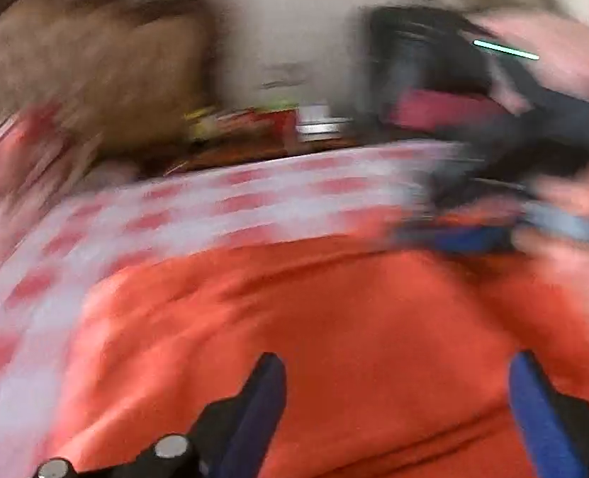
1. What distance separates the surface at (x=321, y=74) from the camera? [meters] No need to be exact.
1.6 m or so.
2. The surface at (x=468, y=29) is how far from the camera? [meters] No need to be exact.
I'd estimate 1.2 m.
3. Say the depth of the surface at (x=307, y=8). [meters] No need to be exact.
Estimated at 1.5 m.
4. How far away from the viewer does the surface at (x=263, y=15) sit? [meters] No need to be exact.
I'd estimate 1.5 m.
